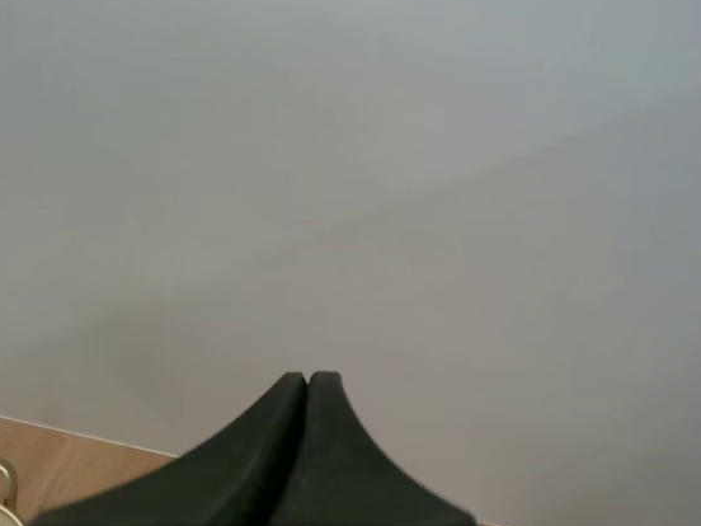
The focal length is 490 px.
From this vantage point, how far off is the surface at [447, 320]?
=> approx. 36.4 centimeters
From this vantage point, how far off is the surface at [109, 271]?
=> approx. 38.0 centimeters
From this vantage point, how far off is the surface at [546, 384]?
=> approx. 38.6 centimeters
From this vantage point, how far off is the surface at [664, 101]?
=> approx. 26.7 centimeters
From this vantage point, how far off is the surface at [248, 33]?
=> approx. 27.6 centimeters
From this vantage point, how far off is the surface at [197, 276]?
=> approx. 37.1 centimeters
